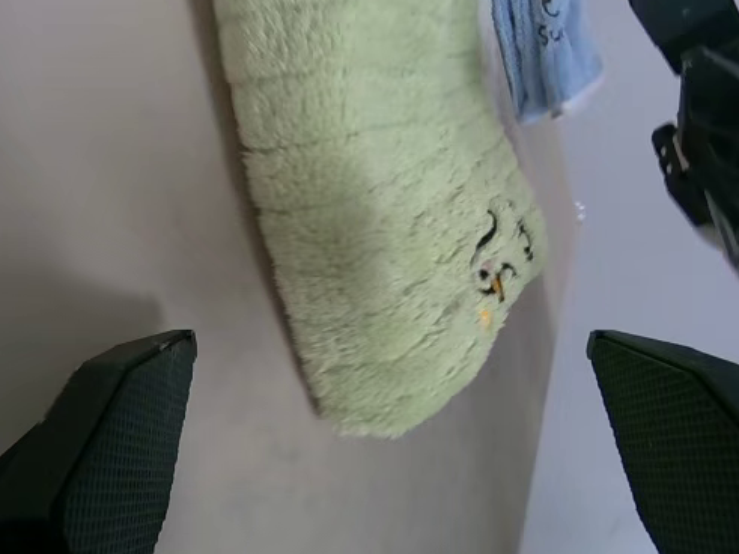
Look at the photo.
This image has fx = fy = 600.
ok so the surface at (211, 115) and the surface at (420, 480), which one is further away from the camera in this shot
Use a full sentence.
When the surface at (211, 115) and the surface at (420, 480) are compared by camera distance, the farther is the surface at (420, 480).

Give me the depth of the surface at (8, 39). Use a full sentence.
The distance from the camera to the surface at (8, 39) is 81 millimetres.

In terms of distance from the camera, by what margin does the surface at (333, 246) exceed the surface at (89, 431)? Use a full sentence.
The depth gap between the surface at (89, 431) and the farther surface at (333, 246) is 68 millimetres.

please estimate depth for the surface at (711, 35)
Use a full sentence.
Looking through the camera, the surface at (711, 35) is about 215 millimetres away.

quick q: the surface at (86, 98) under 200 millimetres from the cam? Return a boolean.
true

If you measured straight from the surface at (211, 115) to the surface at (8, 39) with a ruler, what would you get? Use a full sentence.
A string stretched from the surface at (211, 115) to the surface at (8, 39) would measure 40 millimetres.

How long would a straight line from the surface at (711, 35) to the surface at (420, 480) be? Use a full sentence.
The distance from the surface at (711, 35) to the surface at (420, 480) is 182 millimetres.

